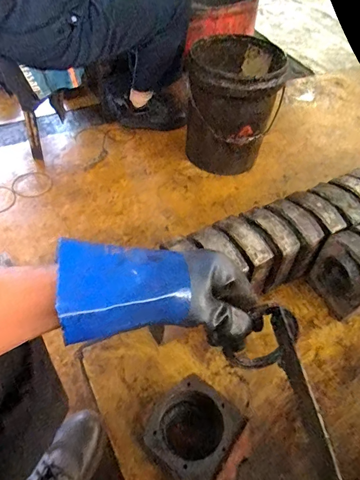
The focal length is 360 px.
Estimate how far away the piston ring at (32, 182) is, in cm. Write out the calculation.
Endpoints: (11, 184), (52, 184)
True span ≈ 13.8 cm
Apparent span = 52 − 11 = 41 px
Depth = focal length × true span / apparent span = 360 × 13.8 / 41 = 121.2 cm
